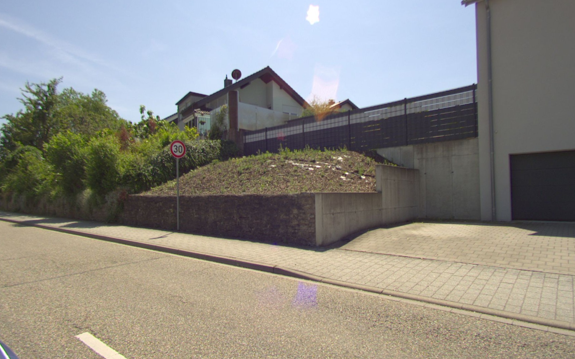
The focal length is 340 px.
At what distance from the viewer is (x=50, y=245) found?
9.34 m

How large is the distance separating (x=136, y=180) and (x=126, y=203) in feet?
3.55

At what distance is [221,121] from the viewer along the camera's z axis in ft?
65.6

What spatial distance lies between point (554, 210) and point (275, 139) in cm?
1179

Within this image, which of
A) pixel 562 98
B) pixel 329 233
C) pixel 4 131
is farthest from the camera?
pixel 4 131

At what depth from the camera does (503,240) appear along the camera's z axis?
7213mm

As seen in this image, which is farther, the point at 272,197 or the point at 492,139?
the point at 492,139

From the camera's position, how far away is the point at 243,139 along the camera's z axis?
19.4 metres

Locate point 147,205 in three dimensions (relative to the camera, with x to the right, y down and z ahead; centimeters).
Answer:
(-536, 99, 1278)

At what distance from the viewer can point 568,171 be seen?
1061 centimetres

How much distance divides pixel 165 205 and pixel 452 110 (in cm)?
1091

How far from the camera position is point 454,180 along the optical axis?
1229 cm

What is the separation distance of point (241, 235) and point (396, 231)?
4185mm

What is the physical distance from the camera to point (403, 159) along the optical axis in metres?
13.5

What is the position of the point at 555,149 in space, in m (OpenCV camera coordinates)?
(7.99, -0.88, 10.46)

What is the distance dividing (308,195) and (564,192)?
832 cm

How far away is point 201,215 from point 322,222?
459cm

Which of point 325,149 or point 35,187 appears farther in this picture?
point 35,187

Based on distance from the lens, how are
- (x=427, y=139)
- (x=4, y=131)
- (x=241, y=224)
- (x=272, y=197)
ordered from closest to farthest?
(x=272, y=197) → (x=241, y=224) → (x=427, y=139) → (x=4, y=131)

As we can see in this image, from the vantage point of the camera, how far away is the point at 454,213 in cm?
1226

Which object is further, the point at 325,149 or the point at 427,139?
the point at 325,149

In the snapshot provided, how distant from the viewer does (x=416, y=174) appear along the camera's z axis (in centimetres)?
1271

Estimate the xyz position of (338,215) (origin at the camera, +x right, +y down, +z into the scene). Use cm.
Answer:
(124, 86, 831)
